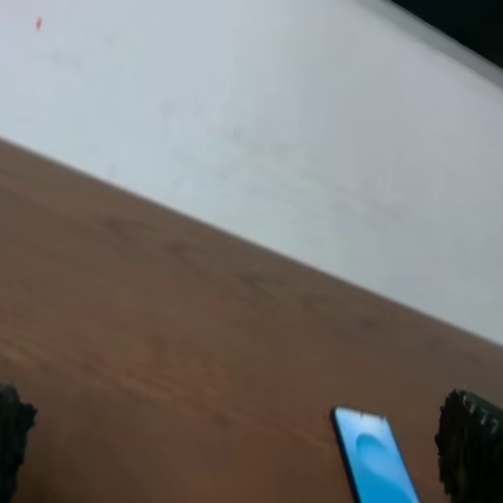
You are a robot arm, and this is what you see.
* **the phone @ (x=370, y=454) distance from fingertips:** 16.5 in
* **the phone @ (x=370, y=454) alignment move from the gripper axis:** right: 5.3 in; down: 12.2 in
